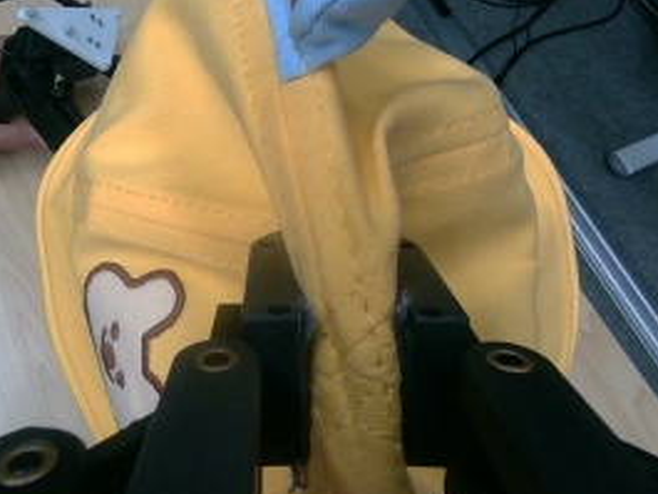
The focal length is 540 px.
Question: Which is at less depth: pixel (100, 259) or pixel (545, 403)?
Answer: Should be pixel (545, 403).

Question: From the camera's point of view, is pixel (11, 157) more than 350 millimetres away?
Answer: Yep

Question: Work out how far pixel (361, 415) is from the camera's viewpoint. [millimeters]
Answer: Somewhere near 85 millimetres.

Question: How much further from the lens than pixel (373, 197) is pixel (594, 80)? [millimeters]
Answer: 1466 millimetres, approximately.

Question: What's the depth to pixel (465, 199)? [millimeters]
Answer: I'd estimate 143 millimetres.

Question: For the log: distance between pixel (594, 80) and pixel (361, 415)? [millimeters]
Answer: I'd say 1709 millimetres.

